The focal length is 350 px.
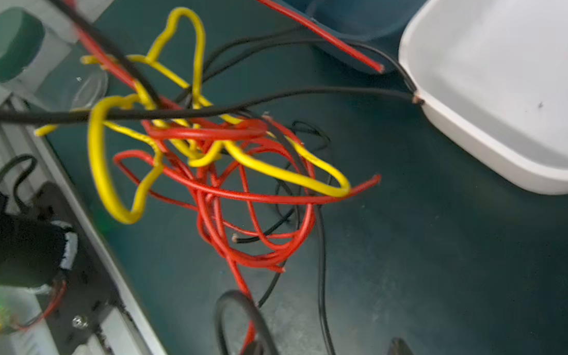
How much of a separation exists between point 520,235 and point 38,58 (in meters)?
0.501

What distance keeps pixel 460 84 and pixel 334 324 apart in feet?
0.687

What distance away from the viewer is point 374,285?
262 millimetres

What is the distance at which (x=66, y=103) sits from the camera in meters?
0.469

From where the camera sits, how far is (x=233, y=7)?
0.442 metres

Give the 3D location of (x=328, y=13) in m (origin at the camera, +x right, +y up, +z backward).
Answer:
(0.050, 0.166, -0.364)

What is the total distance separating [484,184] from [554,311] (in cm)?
8.8

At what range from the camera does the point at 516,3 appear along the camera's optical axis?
0.273 m

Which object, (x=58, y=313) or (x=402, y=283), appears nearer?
(x=402, y=283)

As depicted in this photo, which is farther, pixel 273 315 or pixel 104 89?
pixel 104 89

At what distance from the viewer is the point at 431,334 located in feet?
0.768

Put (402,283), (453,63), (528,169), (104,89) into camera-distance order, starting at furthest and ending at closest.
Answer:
(104,89) > (453,63) > (402,283) > (528,169)

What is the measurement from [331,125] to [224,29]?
207 millimetres

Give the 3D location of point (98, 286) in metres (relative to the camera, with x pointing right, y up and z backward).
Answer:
(-0.179, -0.099, -0.374)

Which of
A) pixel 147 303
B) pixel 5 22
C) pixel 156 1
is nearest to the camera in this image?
pixel 147 303

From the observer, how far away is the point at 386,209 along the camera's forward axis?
275 mm

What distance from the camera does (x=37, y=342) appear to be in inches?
15.50

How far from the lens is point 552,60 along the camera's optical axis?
0.247m

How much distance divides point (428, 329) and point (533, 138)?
0.152 metres

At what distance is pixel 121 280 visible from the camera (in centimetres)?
37.5

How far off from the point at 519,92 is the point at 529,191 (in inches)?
3.00

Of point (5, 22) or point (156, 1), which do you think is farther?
point (156, 1)

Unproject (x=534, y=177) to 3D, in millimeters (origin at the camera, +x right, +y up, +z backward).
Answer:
(148, 0, -189)
